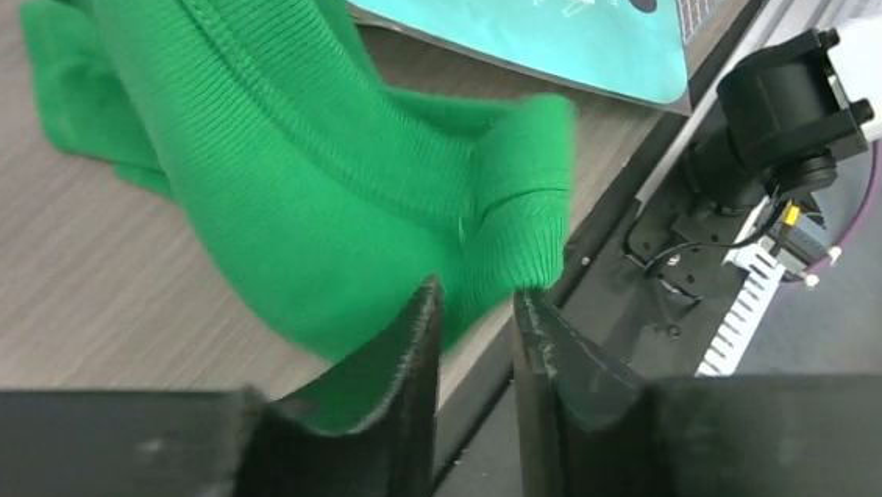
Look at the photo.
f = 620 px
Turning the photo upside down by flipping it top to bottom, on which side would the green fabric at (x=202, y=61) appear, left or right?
left
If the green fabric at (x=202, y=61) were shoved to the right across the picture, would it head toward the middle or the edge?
the middle
